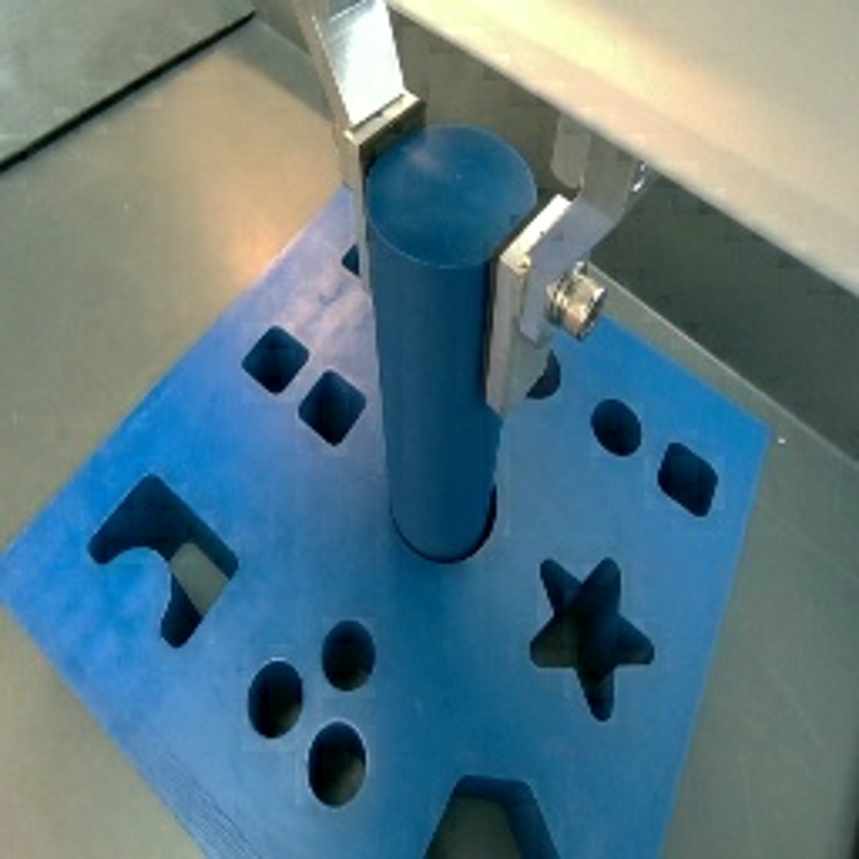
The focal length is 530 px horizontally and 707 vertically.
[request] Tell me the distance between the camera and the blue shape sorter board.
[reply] The blue shape sorter board sits about 23.4 cm away.
